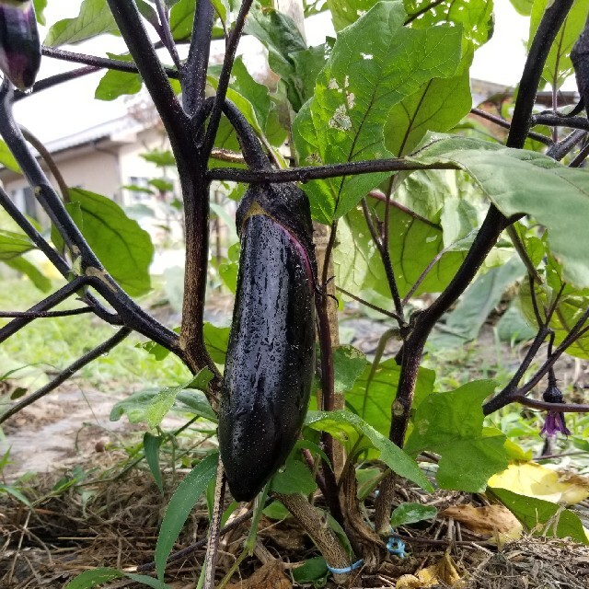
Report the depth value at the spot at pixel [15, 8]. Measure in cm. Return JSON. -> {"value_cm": 47.4}
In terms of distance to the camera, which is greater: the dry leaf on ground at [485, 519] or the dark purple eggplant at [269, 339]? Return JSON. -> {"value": "dry leaf on ground"}
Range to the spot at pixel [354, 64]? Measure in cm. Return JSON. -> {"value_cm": 56.7}
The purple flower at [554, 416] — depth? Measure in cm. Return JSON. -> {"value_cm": 72.9}
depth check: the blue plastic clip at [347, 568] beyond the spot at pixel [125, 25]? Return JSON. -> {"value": true}
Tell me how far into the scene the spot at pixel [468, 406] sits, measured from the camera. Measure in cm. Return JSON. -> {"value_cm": 64.7}
